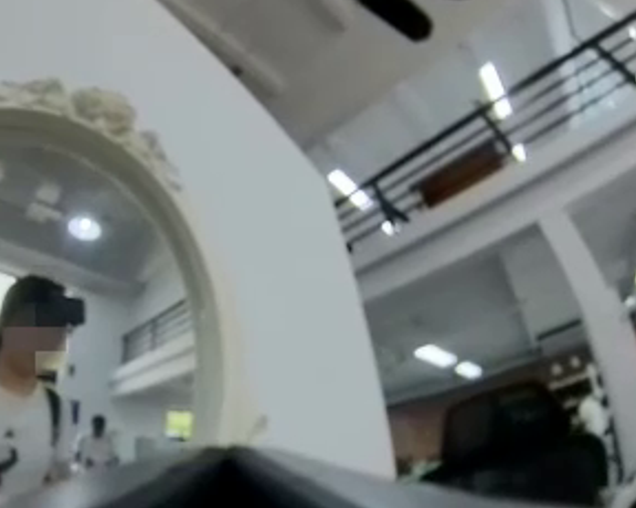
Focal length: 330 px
From where the camera stands, is the spot at (420, 49) or the spot at (427, 407) closer?

spot at (420, 49)

Please report the distance between the lens and the spot at (380, 219). [centimeters] Digits only.

384

I want to know how far the spot at (400, 299) is from the camera. [centimeters] Digits only.

343

Need the closer of the spot at (193, 202) and the spot at (93, 1) to the camera.

spot at (193, 202)

For this image, determine the depth of the spot at (272, 32). [centimeters] Digits only.

442

